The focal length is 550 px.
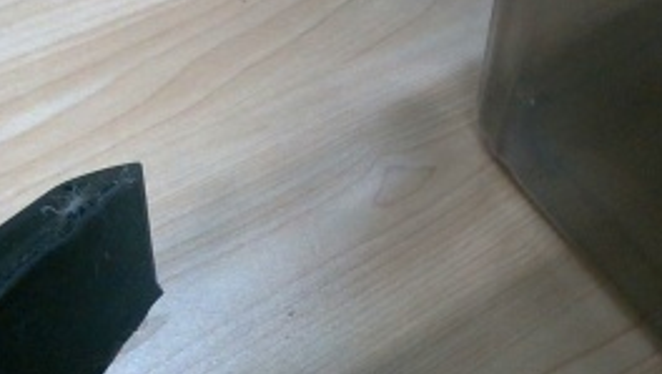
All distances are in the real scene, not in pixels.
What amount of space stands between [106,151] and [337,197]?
71mm

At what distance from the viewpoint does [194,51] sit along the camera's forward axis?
186mm

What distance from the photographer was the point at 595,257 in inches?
5.71

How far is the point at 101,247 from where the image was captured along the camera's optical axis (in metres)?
0.076

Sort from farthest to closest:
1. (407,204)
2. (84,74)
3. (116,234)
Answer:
(84,74)
(407,204)
(116,234)

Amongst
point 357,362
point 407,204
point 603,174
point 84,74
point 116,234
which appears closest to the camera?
point 116,234

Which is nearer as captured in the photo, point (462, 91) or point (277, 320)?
point (277, 320)

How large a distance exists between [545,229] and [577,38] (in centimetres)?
7.1

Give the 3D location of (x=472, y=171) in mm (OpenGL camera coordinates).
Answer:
(43, 5, -162)

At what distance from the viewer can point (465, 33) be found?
18.9 cm

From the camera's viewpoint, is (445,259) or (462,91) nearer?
(445,259)

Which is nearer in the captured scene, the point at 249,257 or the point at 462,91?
the point at 249,257

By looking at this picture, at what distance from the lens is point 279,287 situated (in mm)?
146

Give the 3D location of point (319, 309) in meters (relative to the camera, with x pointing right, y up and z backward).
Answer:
(-0.003, -0.032, -0.143)

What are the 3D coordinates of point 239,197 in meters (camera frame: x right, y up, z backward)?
(-0.026, -0.003, -0.159)

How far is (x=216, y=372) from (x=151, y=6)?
5.14 inches

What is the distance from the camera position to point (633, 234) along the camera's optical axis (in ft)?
0.379

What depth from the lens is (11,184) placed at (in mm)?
162

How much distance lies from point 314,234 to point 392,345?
3.6 cm

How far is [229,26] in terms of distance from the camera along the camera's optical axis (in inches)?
7.53

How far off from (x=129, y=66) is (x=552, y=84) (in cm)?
13.6

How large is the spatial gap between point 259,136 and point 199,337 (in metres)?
0.061

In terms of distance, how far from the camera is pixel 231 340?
0.140 m
